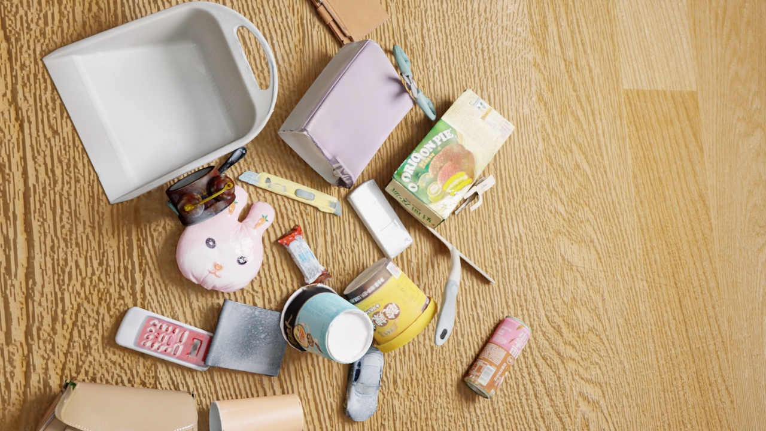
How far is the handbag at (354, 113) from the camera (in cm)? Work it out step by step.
Opposite edges: (388, 58), (307, 164)
True size across the view ≈ 21.3 cm
Apparent size = √((388 − 307)² + (164 − 58)²) = 133 px
Focal length ≈ 550 px
Distance from the camera = focal length × true size ÷ apparent size = 550 × 21.3 ÷ 133 = 88.1 cm
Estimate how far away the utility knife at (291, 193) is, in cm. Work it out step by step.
Opposite edges: (243, 172), (341, 209)
True size across the view ≈ 16.6 cm
Apparent size = √((341 − 243)² + (209 − 172)²) = 105 px
Distance from the camera = focal length × true size ÷ apparent size = 550 × 16.6 ÷ 105 = 87.0 cm
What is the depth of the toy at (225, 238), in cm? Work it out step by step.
Opposite edges: (246, 190), (190, 280)
True size across the view ≈ 15.5 cm
Apparent size = √((246 − 190)² + (280 − 190)²) = 106 px
Distance from the camera = focal length × true size ÷ apparent size = 550 × 15.5 ÷ 106 = 80.4 cm
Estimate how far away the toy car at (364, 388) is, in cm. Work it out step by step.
Opposite edges: (372, 346), (360, 421)
True size across the view ≈ 12.4 cm
Apparent size = √((372 − 360)² + (421 − 346)²) = 76 px
Distance from the camera = focal length × true size ÷ apparent size = 550 × 12.4 ÷ 76 = 89.7 cm
